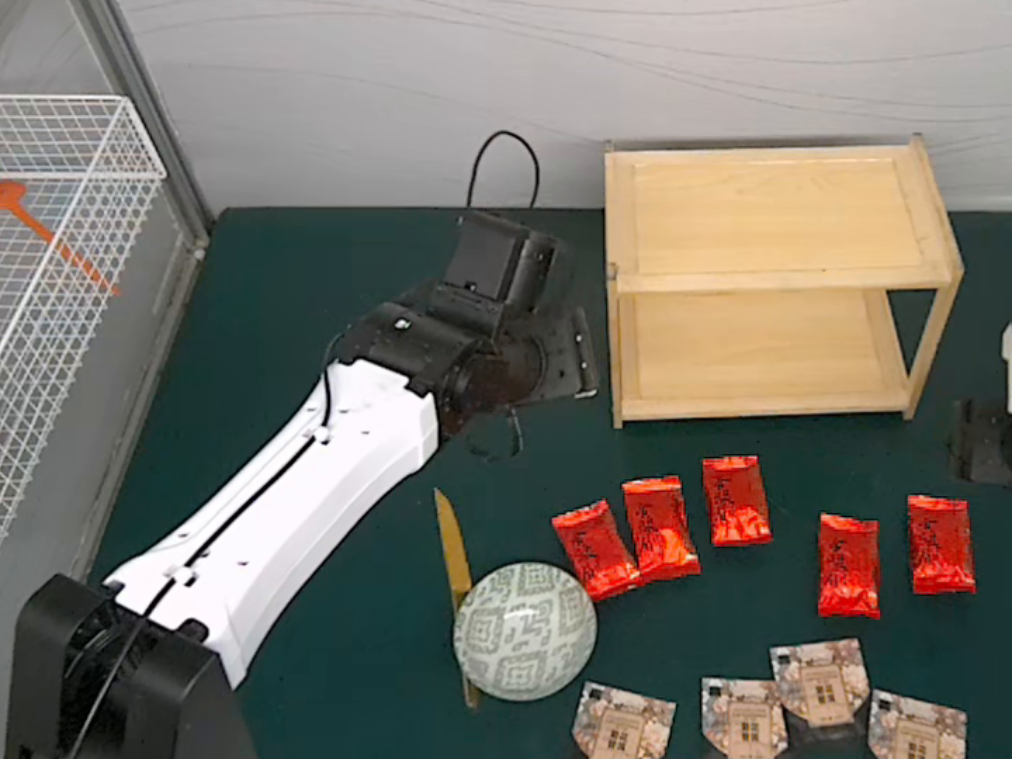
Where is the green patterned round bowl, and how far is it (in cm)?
(526, 630), 90.2 cm
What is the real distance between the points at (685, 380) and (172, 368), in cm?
55.5
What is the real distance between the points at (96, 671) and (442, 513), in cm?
50.9
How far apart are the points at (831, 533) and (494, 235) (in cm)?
47.7
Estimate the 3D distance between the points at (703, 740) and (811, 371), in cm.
39.0
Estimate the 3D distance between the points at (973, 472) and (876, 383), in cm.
29.2
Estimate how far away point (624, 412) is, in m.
1.035
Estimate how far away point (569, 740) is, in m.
0.850
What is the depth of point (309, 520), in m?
0.499
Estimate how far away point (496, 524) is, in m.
0.965
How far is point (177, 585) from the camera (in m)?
0.456
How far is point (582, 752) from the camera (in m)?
0.843
